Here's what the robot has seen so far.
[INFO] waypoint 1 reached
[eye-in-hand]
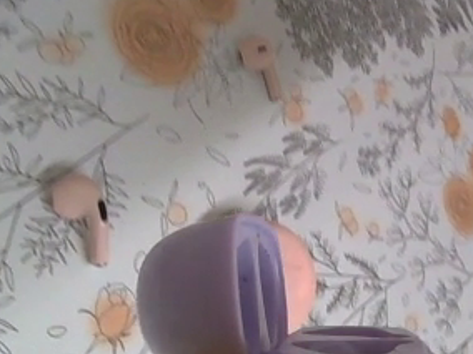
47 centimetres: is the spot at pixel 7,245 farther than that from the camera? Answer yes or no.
No
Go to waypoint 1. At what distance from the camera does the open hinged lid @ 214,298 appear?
7.9 centimetres
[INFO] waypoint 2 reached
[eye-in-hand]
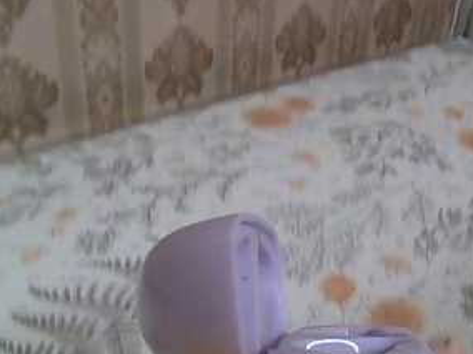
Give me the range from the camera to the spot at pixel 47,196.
43.4 centimetres
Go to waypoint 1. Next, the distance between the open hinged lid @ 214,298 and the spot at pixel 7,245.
16.4 centimetres
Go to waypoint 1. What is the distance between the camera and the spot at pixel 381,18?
39.1 centimetres
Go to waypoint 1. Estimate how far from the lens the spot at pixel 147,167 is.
26.6 centimetres
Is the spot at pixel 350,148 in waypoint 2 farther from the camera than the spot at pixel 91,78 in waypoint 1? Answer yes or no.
Yes
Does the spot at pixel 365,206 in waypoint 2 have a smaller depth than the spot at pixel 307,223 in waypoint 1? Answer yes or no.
No
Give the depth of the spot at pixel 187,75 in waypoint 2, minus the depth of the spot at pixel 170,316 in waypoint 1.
49.6 centimetres
